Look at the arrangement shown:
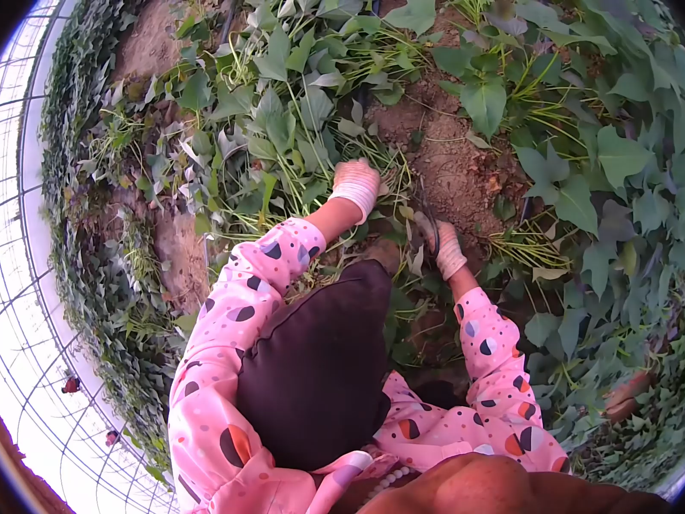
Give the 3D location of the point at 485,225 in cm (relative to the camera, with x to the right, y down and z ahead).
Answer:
(30.5, -6.6, 50.2)

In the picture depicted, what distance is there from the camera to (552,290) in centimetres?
37.9

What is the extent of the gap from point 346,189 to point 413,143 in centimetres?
20.6

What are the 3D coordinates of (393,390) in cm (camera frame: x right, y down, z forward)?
(9.6, 25.6, 45.0)

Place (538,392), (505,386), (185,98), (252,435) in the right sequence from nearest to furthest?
(252,435) → (505,386) → (538,392) → (185,98)

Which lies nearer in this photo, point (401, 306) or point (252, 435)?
point (252, 435)

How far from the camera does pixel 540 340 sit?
355 mm

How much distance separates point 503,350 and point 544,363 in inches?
7.64

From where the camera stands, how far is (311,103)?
0.45 metres

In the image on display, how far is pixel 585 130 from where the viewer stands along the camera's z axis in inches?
7.71

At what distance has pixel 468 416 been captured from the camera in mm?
240

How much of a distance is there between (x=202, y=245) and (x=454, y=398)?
0.86 metres

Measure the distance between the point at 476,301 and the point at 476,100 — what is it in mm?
321

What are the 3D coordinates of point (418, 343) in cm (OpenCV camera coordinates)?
(17.7, 20.3, 57.5)

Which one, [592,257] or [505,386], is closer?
[592,257]

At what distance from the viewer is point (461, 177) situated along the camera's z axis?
50.2cm

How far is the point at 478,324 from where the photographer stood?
0.39m

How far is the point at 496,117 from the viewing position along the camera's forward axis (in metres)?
0.24

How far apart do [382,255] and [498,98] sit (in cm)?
38.2

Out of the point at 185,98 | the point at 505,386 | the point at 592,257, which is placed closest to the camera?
the point at 592,257

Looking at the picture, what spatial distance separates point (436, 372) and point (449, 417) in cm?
38.6

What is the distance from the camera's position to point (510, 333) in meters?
0.37

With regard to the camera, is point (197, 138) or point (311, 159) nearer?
point (311, 159)
